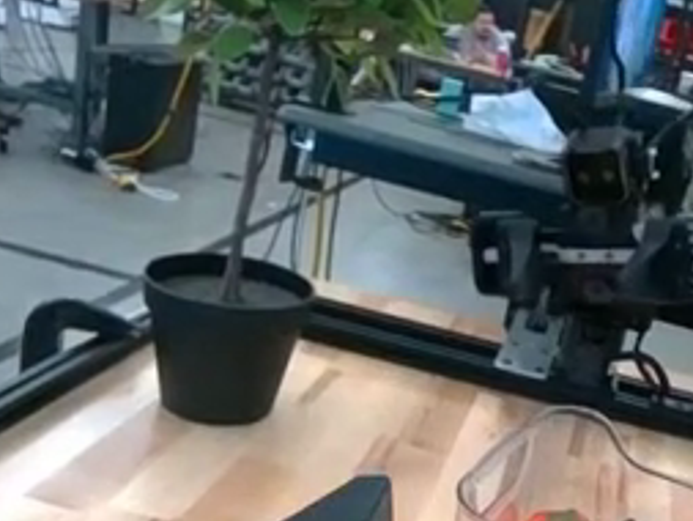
farther object (pixel [239, 34] | pixel [28, 272]) = Pixel [28, 272]
farther object (pixel [278, 1] | pixel [560, 377]) = Pixel [560, 377]
farther object (pixel [461, 6] | pixel [198, 519]) = Pixel [461, 6]
